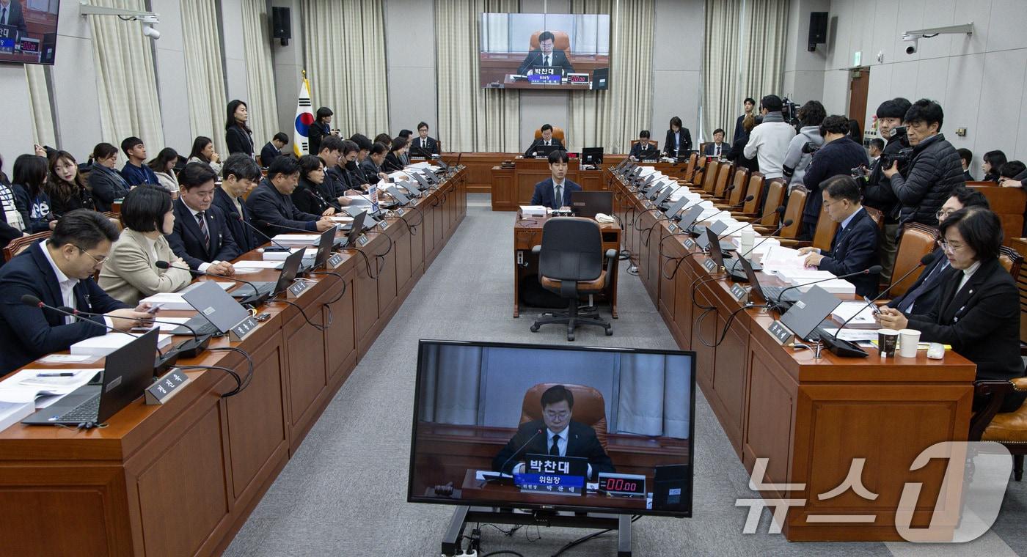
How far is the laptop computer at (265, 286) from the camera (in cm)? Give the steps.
Edges: (238, 280), (304, 248)
Physical size ≈ 29.3 cm
Size in pixels = sqrt((304 - 238)^2 + (280 - 248)^2) = 73 px
Focal length ≈ 750 px
Distance from the camera = focal length * physical size / size in pixels = 750 * 29.3 / 73 = 301.0 cm
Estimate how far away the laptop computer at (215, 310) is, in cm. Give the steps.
Edges: (192, 284), (238, 325)
Physical size ≈ 20.1 cm
Size in pixels = sqrt((238 - 192)^2 + (325 - 284)^2) = 62 px
Distance from the camera = focal length * physical size / size in pixels = 750 * 20.1 / 62 = 243.1 cm
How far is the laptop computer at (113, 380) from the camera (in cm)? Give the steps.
Edges: (34, 425), (158, 329)
Physical size ≈ 38.9 cm
Size in pixels = sqrt((158 - 34)^2 + (425 - 329)^2) = 157 px
Distance from the camera = focal length * physical size / size in pixels = 750 * 38.9 / 157 = 185.8 cm
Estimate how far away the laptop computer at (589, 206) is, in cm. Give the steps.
Edges: (570, 205), (612, 206)
Physical size ≈ 30.5 cm
Size in pixels = sqrt((612 - 570)^2 + (206 - 205)^2) = 42 px
Distance from the camera = focal length * physical size / size in pixels = 750 * 30.5 / 42 = 544.6 cm
